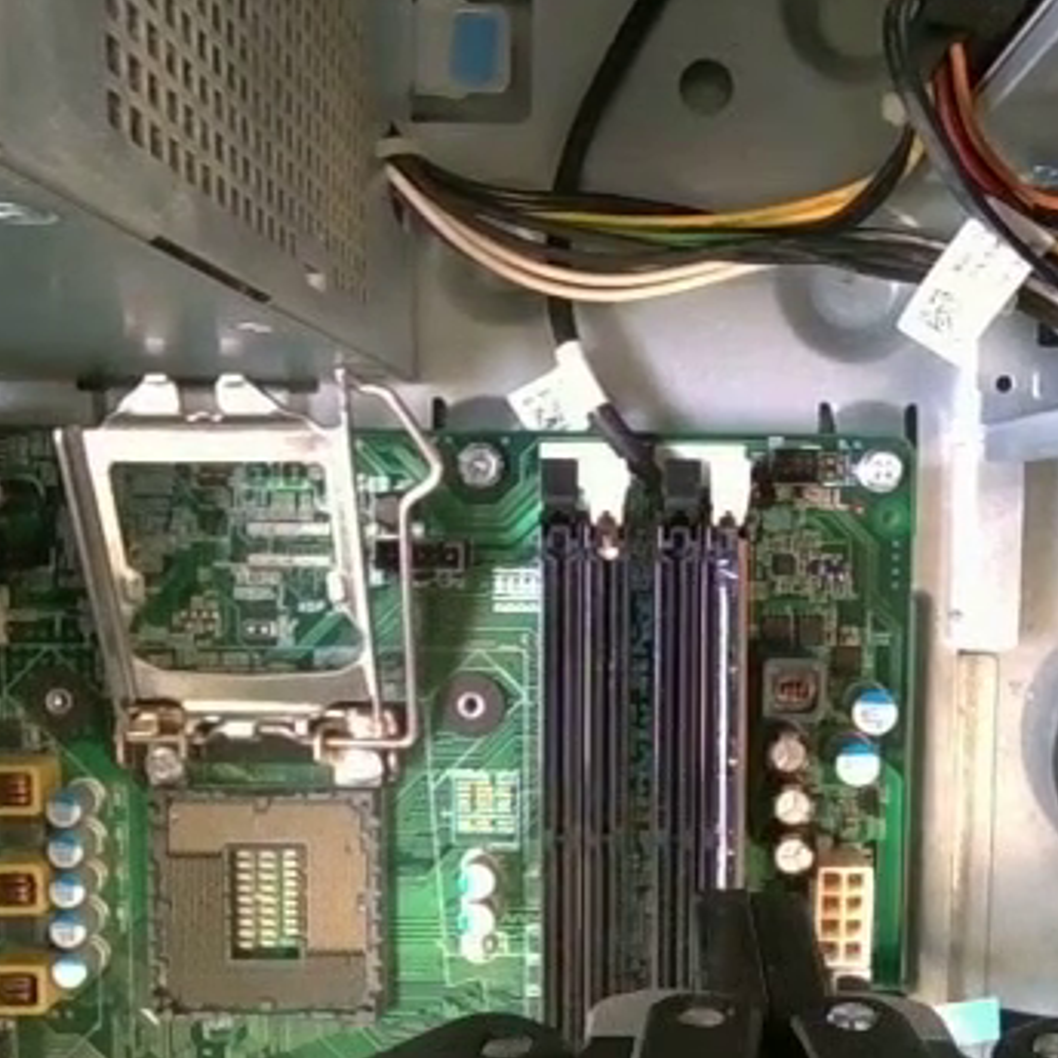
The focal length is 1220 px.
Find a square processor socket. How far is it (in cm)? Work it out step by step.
Pixel: (269, 908)
Edges: (158, 904), (376, 904)
Size in the image = 376 − 158 = 218 px
True size ≈ 4.0 cm
Distance = focal length × true size ÷ size in the image = 1220 × 4.0 ÷ 218 = 22.4 cm
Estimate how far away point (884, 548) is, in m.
0.22
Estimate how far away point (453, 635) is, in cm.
22.2
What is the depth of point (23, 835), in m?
0.22
